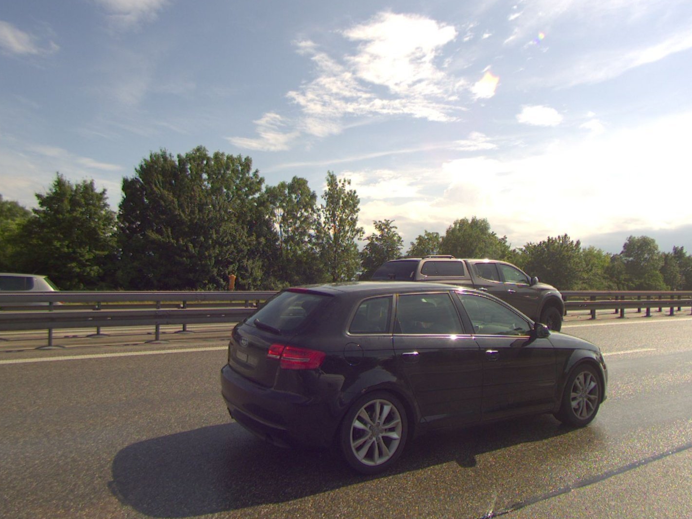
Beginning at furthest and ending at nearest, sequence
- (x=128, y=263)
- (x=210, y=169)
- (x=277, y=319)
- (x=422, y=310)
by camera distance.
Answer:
1. (x=210, y=169)
2. (x=128, y=263)
3. (x=422, y=310)
4. (x=277, y=319)

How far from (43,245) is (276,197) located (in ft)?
64.9

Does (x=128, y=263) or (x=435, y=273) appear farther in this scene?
(x=128, y=263)

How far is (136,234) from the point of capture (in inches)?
1336

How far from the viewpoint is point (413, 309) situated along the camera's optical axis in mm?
4218

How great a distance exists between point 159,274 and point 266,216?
12988 mm

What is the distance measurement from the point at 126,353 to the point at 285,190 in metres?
36.1

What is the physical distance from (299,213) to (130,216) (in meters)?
13.5

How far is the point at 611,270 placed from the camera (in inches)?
2711

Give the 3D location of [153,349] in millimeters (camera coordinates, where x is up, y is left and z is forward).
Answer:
(-1539, 3413, 8327)

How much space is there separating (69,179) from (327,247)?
23574mm

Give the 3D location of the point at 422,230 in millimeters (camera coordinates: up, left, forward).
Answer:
(3626, -10126, 63913)

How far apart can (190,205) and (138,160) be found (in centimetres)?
699

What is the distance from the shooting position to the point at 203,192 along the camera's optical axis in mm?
39476

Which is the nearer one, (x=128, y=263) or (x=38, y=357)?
(x=38, y=357)

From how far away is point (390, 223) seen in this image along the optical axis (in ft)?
191

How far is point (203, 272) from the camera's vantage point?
114 feet

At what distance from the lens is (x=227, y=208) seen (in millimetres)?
35111

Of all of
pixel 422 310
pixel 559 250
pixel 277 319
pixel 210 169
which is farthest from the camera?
pixel 559 250

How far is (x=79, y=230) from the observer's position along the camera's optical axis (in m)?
30.3

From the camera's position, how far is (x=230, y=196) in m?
40.7

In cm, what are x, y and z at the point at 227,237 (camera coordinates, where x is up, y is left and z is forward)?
(155, 878, 3497)

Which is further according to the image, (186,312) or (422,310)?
(186,312)
